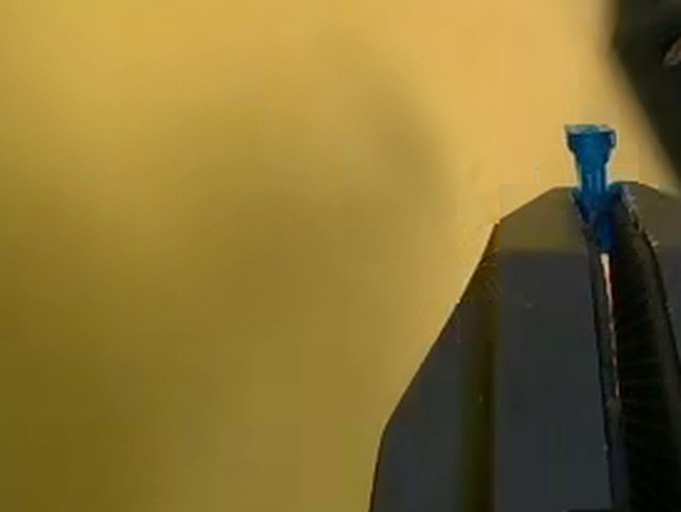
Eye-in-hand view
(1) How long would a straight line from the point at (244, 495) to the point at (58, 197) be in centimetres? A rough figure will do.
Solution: 3 cm
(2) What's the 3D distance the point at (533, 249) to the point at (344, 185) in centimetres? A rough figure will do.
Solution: 4 cm
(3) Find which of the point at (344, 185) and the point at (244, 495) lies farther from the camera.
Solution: the point at (344, 185)
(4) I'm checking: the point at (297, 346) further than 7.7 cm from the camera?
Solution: yes
